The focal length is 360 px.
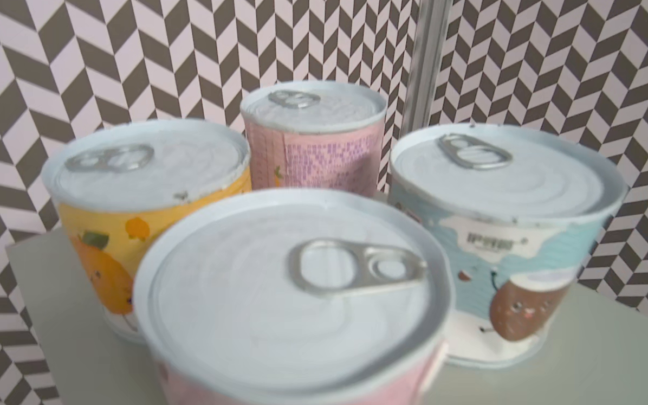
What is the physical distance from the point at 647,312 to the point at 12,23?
0.795 m

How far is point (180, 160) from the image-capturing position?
0.448ft

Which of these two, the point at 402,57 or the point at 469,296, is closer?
the point at 469,296

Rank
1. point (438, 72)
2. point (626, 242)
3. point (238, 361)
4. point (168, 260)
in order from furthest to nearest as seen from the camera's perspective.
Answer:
point (438, 72)
point (626, 242)
point (168, 260)
point (238, 361)

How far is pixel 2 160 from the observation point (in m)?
0.267

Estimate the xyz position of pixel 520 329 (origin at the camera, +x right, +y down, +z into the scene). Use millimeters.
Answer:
(70, 43, 133)

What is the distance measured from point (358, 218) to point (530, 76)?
562 mm

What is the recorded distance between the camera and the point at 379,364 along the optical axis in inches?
2.58

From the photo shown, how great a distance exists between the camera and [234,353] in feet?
0.212

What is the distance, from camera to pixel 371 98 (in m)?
0.207

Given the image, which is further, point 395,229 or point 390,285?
point 395,229

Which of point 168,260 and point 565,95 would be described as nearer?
point 168,260

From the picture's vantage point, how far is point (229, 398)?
0.057 metres

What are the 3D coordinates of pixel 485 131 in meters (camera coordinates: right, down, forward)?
(0.068, -0.026, 0.171)

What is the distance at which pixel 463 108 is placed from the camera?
0.646 meters

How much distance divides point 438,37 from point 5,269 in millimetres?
623

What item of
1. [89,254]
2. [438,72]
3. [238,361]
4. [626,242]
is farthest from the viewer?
[438,72]

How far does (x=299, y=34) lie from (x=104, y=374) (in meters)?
0.410

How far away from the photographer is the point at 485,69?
0.609 metres

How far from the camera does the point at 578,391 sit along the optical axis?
5.32 inches

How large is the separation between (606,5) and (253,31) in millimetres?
411

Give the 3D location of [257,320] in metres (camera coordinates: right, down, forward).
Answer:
(-0.014, 0.024, 0.073)

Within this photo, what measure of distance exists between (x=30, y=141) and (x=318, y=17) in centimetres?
33.0
